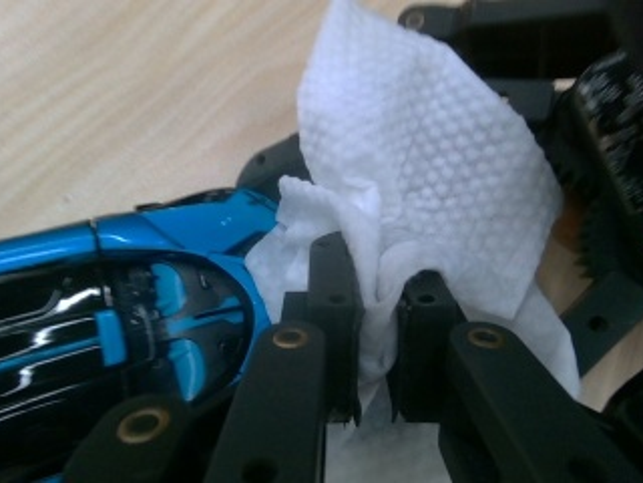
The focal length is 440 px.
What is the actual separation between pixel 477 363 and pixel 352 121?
5.5cm

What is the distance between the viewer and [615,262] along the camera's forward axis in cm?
9.1

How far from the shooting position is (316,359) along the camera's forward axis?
2.52 inches

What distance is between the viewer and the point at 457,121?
9.2 centimetres

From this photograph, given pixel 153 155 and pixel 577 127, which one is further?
pixel 153 155

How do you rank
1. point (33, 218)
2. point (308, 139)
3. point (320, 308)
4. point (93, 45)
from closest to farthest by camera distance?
point (320, 308), point (308, 139), point (33, 218), point (93, 45)

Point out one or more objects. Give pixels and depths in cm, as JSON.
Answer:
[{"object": "white embossed paper wipe", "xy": [429, 172], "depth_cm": 9.7}]

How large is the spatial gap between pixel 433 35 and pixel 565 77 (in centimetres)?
3.6

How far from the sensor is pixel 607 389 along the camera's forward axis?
160 mm

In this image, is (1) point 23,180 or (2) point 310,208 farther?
(1) point 23,180

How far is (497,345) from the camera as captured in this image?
0.224ft

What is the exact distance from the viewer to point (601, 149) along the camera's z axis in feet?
0.30

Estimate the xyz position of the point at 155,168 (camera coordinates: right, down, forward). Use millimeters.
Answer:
(-54, -24, 141)

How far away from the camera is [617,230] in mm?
92

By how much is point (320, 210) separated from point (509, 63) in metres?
0.06

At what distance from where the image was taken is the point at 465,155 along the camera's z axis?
0.09m

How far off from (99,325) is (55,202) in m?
0.06

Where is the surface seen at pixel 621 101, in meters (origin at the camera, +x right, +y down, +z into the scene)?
(0.062, -0.029, 0.090)
